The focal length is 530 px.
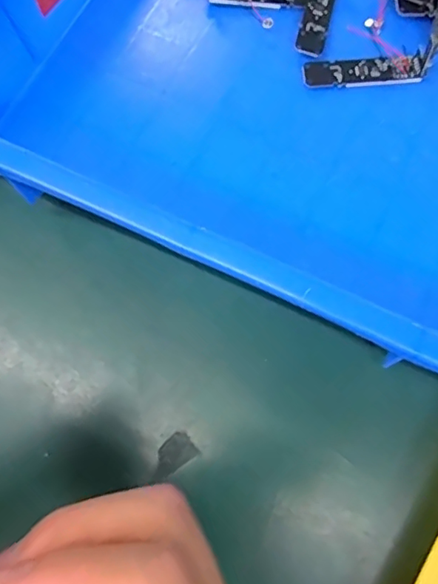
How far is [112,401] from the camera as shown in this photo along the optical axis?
1.007 feet

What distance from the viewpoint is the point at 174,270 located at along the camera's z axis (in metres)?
0.31

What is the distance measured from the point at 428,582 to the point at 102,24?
14.99 inches

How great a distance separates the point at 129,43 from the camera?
35.8 cm

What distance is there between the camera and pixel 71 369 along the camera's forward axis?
1.021ft

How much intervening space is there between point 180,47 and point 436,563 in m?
0.34

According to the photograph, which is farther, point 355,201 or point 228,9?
point 228,9

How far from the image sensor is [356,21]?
34.5cm

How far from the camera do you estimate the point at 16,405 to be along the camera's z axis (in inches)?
12.06

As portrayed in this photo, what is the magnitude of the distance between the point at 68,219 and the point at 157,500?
210 mm

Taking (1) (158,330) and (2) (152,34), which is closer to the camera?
(1) (158,330)

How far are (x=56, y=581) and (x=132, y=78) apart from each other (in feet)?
0.99

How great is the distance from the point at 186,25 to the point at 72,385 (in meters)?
0.25

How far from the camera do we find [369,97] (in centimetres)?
33.0

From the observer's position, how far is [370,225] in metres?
0.31

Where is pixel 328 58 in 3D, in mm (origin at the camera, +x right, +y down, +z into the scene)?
(72, -155, 337)

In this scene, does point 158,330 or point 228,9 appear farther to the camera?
point 228,9

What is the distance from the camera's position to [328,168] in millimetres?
320

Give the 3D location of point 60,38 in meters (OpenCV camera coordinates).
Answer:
(-0.107, -0.172, 0.354)

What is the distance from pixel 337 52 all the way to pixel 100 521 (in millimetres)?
310

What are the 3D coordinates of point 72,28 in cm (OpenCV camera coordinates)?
(-10.1, -18.2, 35.8)
